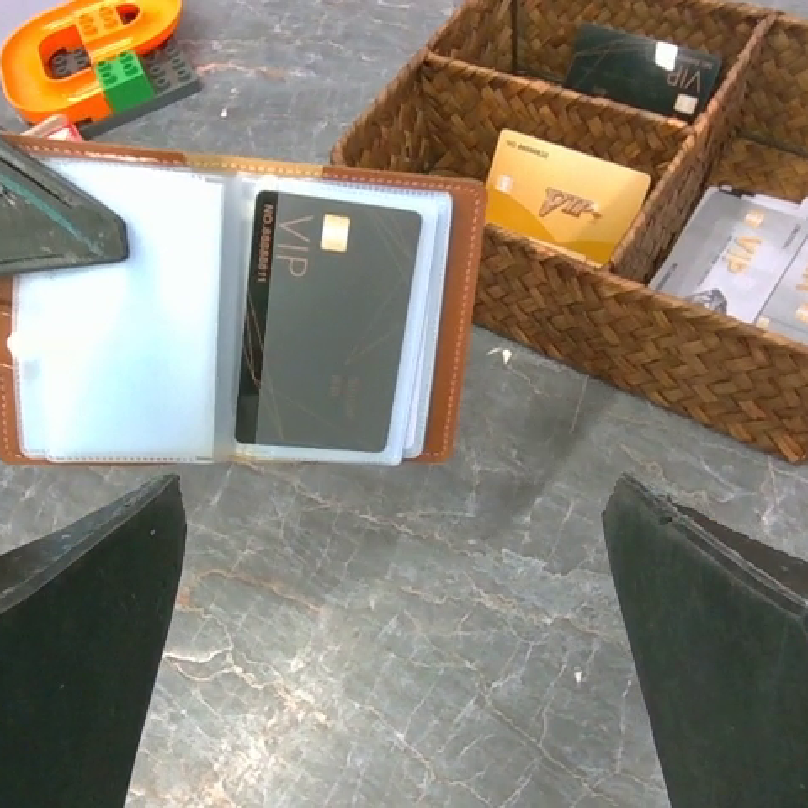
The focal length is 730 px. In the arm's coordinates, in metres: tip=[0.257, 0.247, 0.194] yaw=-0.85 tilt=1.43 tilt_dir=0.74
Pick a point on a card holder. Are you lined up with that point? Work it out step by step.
Card holder: pixel (115, 361)
Spot straight below the gripper: (458, 669)
Gap right in the picture ≈ -0.094 m
Gap up in the picture ≈ 0.066 m
Picture right, in the arm's axes = (cos(yaw), sin(yaw)) = (cos(-0.85), sin(-0.85)) = (0.660, -0.751)
Picture up, in the arm's axes = (-sin(yaw), cos(yaw)) = (0.751, 0.660)
Move = gap right × picture right + gap up × picture up = -0.094 × (0.660, -0.751) + 0.066 × (0.751, 0.660) = (-0.012, 0.114) m
New position = tip + move = (0.257, 0.247) + (-0.012, 0.114) = (0.245, 0.361) m
Length of the move = √((-0.012)² + 0.114²) = 0.115 m
Lined up (within 0.02 m)? 0.115 ≥ 0.02, so no
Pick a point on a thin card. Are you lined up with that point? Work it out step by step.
Thin card: pixel (334, 248)
Spot straight below the gripper: (458, 669)
Gap right in the picture ≈ -0.026 m
Gap up in the picture ≈ 0.102 m
Picture right, in the arm's axes = (cos(yaw), sin(yaw)) = (cos(-0.85), sin(-0.85)) = (0.660, -0.751)
Picture up, in the arm's axes = (-sin(yaw), cos(yaw)) = (0.751, 0.660)
Move = gap right × picture right + gap up × picture up = -0.026 × (0.660, -0.751) + 0.102 × (0.751, 0.660) = (0.059, 0.087) m
New position = tip + move = (0.257, 0.247) + (0.059, 0.087) = (0.316, 0.334) m
Length of the move = √(0.059² + 0.087²) = 0.105 m
Lined up (within 0.02 m)? 0.105 ≥ 0.02, so no
